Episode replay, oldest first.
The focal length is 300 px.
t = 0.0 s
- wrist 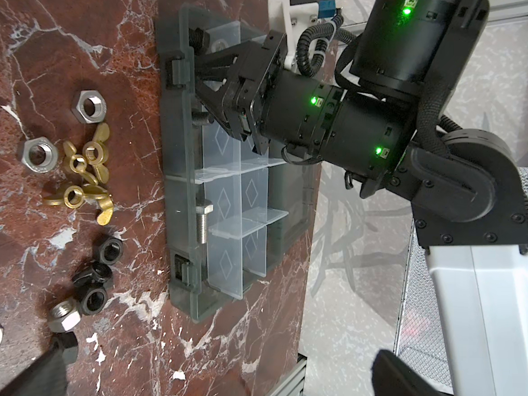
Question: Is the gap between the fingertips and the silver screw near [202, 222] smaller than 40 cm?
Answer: Yes.

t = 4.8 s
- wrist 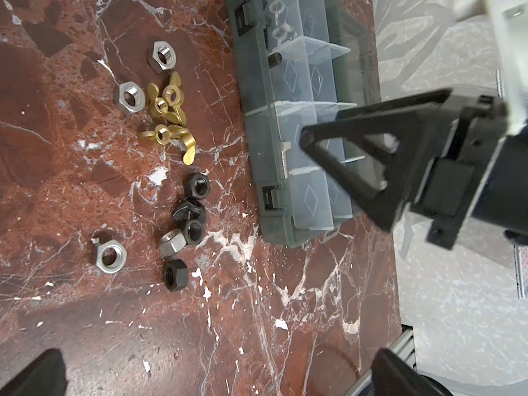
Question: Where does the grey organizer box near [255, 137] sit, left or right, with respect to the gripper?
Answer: Easy: right.

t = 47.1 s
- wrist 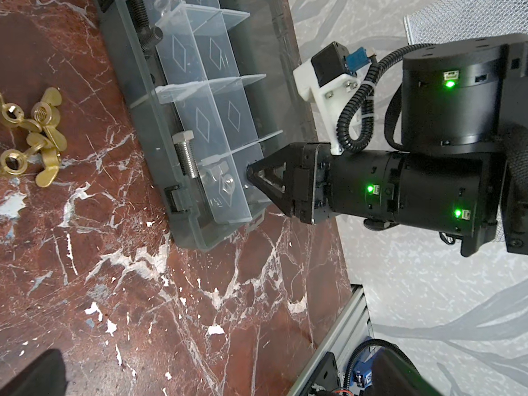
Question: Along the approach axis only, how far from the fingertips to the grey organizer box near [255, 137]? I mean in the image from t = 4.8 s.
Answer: About 28.1 cm, forward only.

